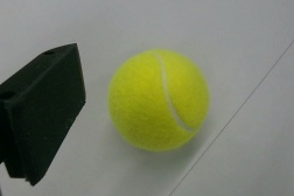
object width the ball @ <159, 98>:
6.2 cm
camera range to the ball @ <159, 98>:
14.2 cm
